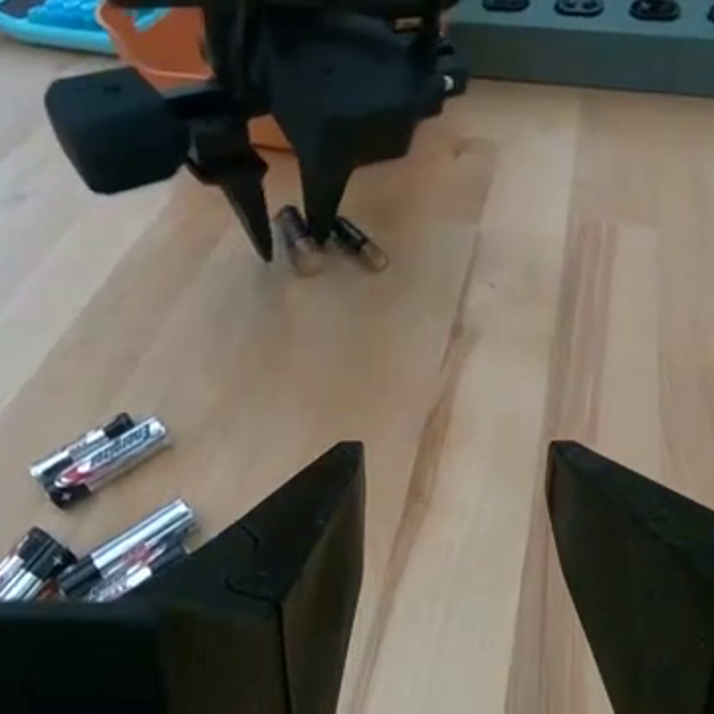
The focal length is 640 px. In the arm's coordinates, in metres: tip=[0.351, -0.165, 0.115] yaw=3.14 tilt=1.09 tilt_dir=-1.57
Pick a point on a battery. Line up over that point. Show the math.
Battery: pixel (121, 453)
Spot straight below the gripper: (436, 689)
Error right in the picture ≈ -0.121 m
Error up in the picture ≈ 0.087 m
Picture right, in the arm's axes = (cos(yaw), sin(yaw)) = (cos(3.14), sin(3.14)) = (-1.000, 0.002)
Picture up, in the arm's axes = (-sin(yaw), cos(yaw)) = (-0.002, -1.000)
Move = error right × picture right + error up × picture up = -0.121 × (-1.000, 0.002) + 0.087 × (-0.002, -1.000) = (0.121, -0.087) m
New position = tip + move = (0.351, -0.165) + (0.121, -0.087) = (0.472, -0.252) m
Length of the move = √(0.121² + (-0.087)²) = 0.149 m
Already lined up (within 0.02 m)? 0.149 ≥ 0.02, so no
